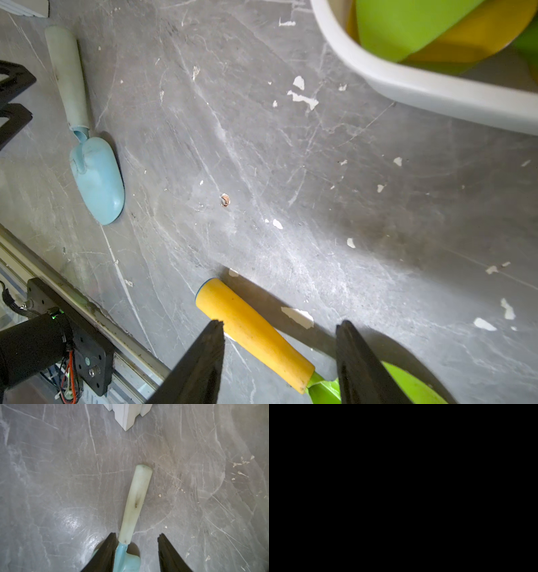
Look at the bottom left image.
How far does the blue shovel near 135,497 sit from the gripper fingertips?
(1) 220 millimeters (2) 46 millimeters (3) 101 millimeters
(2) 46 millimeters
